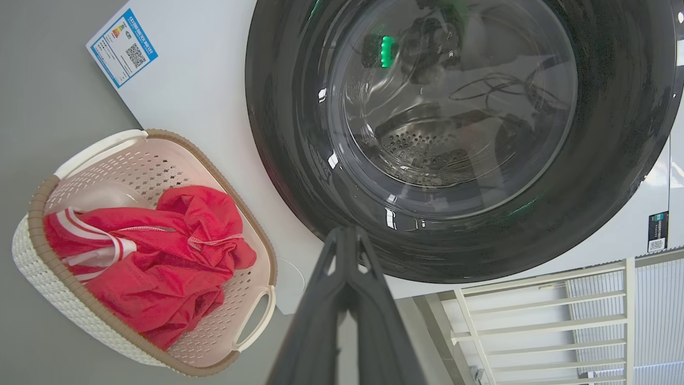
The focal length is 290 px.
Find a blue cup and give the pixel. blue cup not found
Let me check the distance from the door located at <629, 154> to point <274, 21>. (Unit: millimetres) Just the number. 391
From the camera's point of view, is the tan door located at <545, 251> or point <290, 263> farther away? not in the image
